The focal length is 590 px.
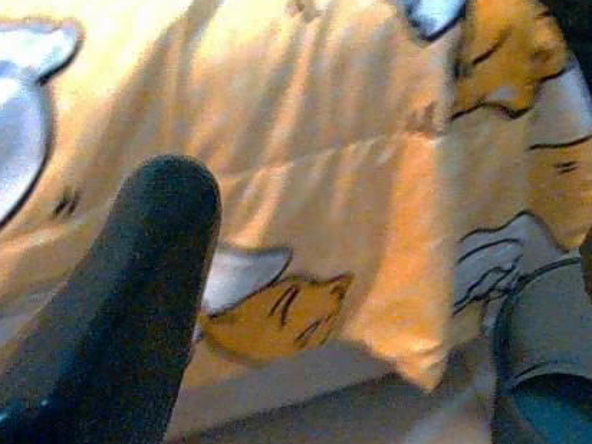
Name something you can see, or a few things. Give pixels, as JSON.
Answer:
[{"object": "tipped bin", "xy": [566, 423]}]

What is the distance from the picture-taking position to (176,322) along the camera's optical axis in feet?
0.288

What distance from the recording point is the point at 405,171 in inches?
19.75

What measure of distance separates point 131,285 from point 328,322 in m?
0.560

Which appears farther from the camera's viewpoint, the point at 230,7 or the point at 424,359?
the point at 424,359

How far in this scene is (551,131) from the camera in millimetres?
558

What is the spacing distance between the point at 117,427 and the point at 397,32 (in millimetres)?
426

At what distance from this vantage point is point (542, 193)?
0.619 metres

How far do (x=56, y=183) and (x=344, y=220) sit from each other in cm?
23.5

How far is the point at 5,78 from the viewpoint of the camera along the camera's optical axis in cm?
42.1

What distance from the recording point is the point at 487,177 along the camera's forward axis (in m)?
0.573

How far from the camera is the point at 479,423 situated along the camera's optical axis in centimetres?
84.0

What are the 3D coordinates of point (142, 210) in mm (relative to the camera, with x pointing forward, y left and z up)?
(87, 22, 2)

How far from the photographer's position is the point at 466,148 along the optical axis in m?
0.530

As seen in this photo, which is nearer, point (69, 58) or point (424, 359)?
point (69, 58)

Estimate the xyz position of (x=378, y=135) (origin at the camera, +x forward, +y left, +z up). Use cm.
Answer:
(48.5, -7.0, 7.2)

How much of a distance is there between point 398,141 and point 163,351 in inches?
16.81
